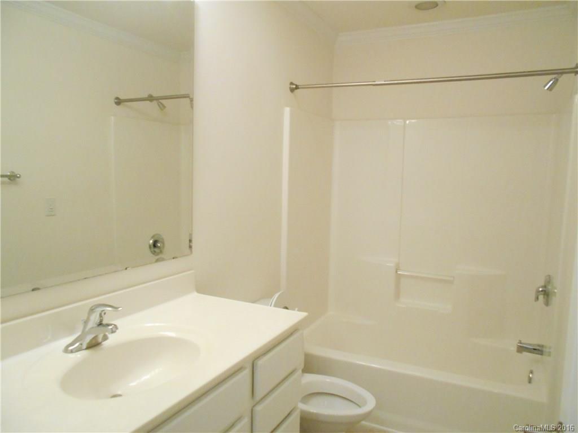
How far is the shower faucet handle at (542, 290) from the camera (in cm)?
250.6
